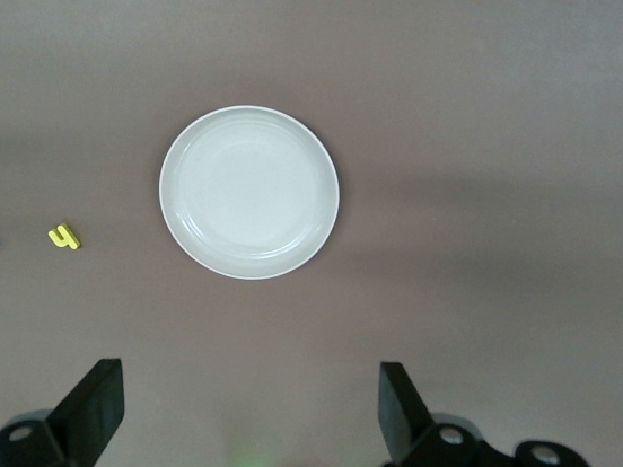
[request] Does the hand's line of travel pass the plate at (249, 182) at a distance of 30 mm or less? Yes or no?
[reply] No.
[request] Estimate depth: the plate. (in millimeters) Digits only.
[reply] 499
